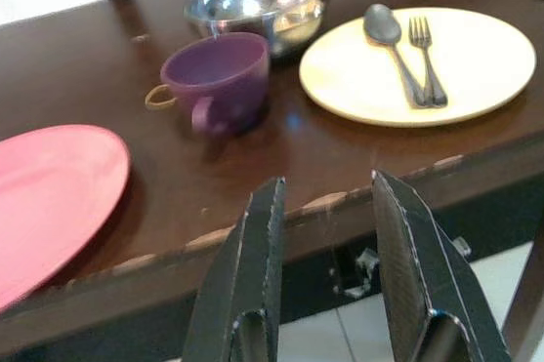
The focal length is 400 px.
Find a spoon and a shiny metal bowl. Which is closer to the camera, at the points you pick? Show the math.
Spoon: pixel (382, 28), depth ≈ 43.7 cm
Shiny metal bowl: pixel (247, 4), depth ≈ 50.3 cm
Comparison: 43.7 < 50.3
Closer to the camera: spoon
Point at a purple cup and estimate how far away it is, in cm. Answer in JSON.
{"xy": [230, 80], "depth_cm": 32.2}
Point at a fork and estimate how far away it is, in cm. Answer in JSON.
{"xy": [419, 24], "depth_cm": 44.4}
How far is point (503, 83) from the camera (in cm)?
33.8
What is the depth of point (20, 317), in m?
0.273
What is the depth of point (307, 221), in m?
0.288
